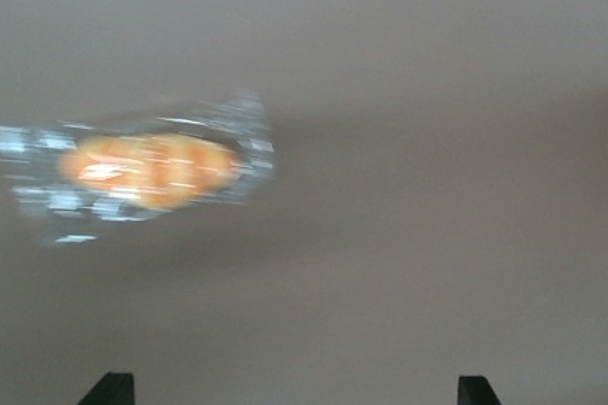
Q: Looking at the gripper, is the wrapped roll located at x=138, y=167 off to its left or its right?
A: Looks like left.
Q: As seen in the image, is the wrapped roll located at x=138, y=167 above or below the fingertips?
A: In the image, the wrapped roll located at x=138, y=167 is above the fingertips.
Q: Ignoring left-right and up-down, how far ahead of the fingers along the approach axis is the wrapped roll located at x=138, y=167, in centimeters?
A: 30.9 cm from the fingertips.
